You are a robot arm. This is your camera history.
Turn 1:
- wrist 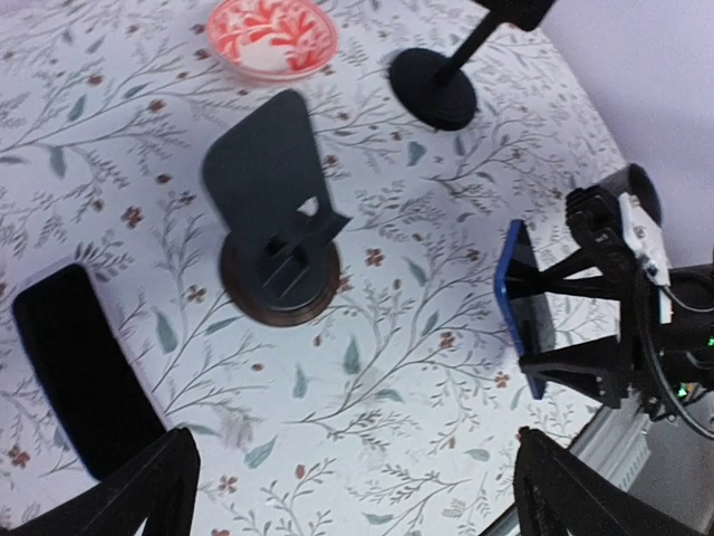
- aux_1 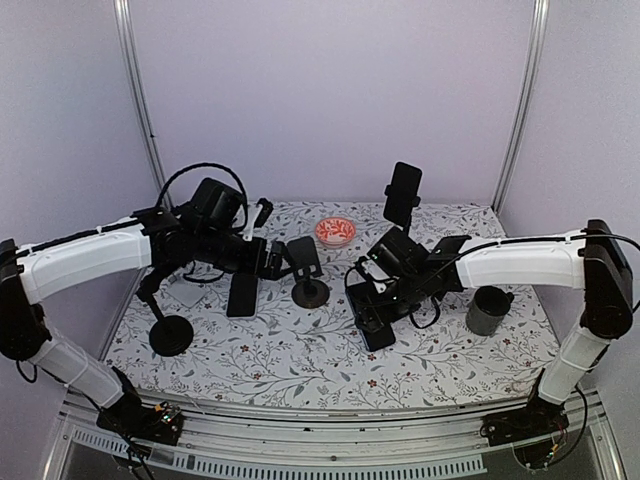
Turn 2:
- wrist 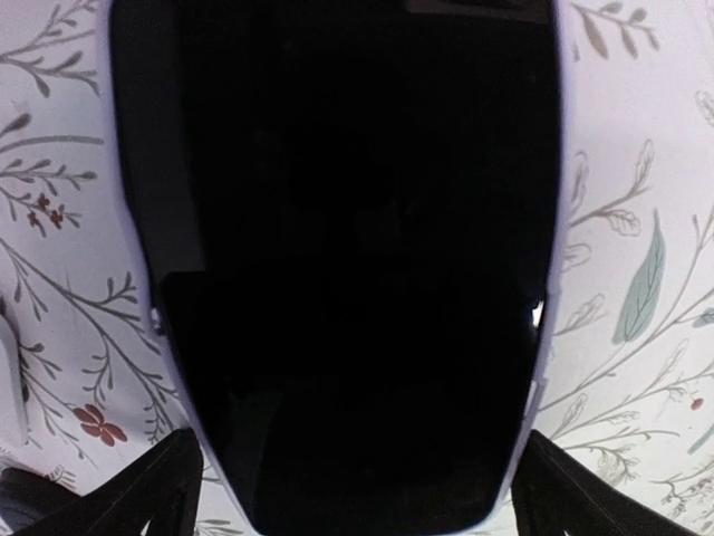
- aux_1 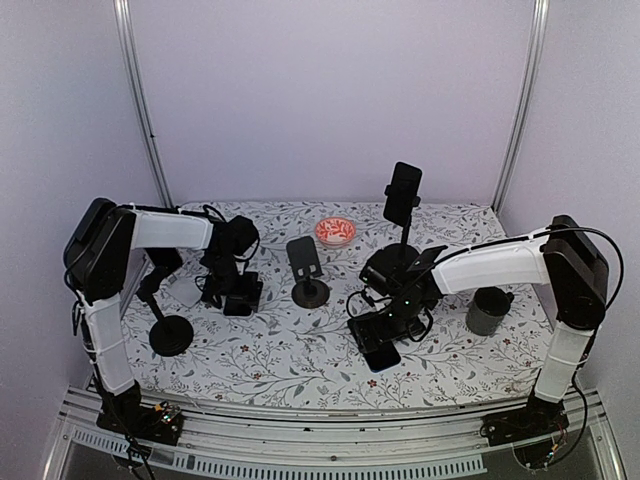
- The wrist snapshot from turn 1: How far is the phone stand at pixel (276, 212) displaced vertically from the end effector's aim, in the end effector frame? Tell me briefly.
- 3 centimeters up relative to the gripper axis.
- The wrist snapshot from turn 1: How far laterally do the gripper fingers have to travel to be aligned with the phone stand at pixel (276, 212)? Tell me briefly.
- Looks like 4 centimeters left.
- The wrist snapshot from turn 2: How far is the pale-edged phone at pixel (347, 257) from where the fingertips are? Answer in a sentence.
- It's 6 centimeters.
